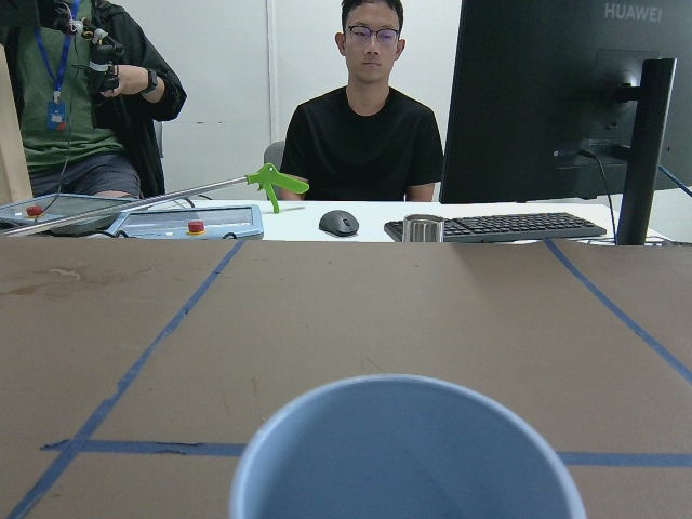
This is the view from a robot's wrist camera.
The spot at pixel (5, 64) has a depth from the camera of 50 in.
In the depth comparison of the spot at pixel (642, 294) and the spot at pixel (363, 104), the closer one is the spot at pixel (642, 294).
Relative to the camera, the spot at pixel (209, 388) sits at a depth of 13 in.
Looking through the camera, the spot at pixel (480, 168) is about 28 in away.
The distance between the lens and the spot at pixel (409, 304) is 19 in.
